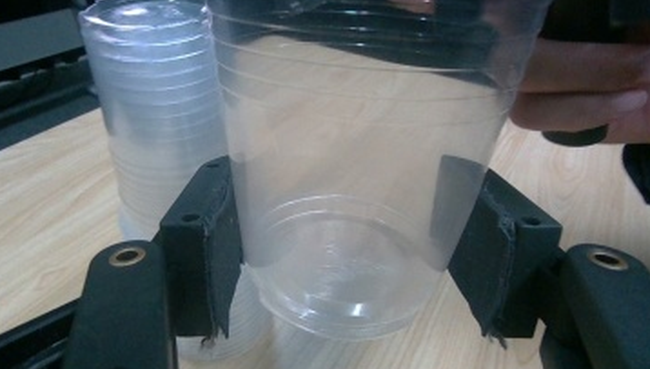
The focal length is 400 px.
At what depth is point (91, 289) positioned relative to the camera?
6.1 cm

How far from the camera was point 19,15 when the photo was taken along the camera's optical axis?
4.378 feet

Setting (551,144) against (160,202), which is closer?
(160,202)

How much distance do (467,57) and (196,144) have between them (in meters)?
0.111

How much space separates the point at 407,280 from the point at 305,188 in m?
0.032

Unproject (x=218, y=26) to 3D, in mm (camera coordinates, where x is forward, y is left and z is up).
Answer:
(69, 19, 28)

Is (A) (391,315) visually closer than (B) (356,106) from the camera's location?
No

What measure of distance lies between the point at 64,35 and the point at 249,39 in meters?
1.825

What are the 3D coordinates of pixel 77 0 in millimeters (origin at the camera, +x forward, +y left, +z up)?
(1410, 934, 692)

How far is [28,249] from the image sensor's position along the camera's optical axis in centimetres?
28.0

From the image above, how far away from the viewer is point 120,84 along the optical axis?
0.422ft

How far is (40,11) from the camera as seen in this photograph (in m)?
1.380

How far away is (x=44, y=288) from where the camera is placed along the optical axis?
255mm

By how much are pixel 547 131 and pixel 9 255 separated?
352 mm

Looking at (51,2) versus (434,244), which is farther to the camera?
(51,2)

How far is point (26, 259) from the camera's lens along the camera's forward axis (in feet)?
0.895

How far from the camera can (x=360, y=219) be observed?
0.258 feet

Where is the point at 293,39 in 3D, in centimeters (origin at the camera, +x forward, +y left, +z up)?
(6.2, 0.5, 2.3)

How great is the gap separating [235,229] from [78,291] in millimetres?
225

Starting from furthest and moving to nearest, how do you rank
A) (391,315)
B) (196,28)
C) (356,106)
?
(196,28), (391,315), (356,106)

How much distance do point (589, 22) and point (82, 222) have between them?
344 millimetres

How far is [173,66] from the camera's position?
12.7cm

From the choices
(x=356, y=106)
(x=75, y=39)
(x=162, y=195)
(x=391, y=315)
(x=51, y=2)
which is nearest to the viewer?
(x=356, y=106)
